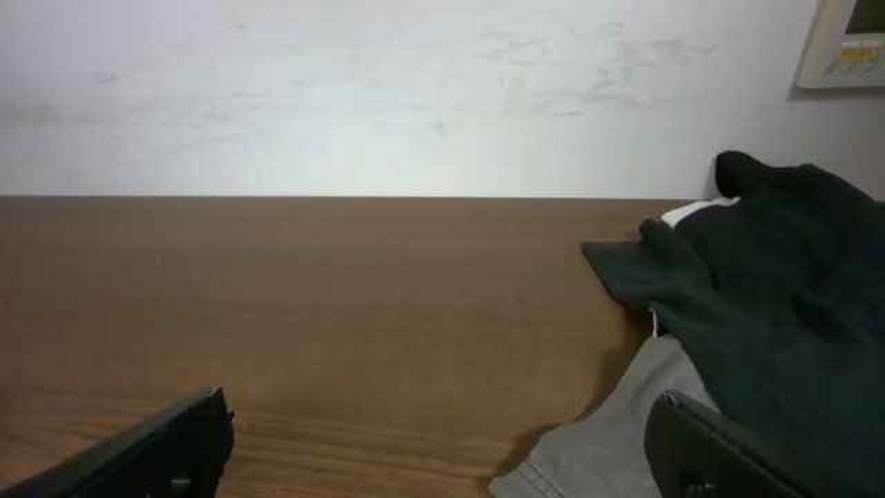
Question: Give me the side offset to the grey garment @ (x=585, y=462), measured from the fingertips. [cm] Return JSON. Positive means left.
Answer: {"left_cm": -8.5}

Question: fingertips to the grey garment, forward component along the tool axis only? [cm] Return JSON.
Answer: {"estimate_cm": 11.3}

Question: I'd like to know the vertical offset, gripper frame, from my fingers' line to the grey garment. [cm] Return JSON. Positive means up.
Answer: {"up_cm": -15.0}

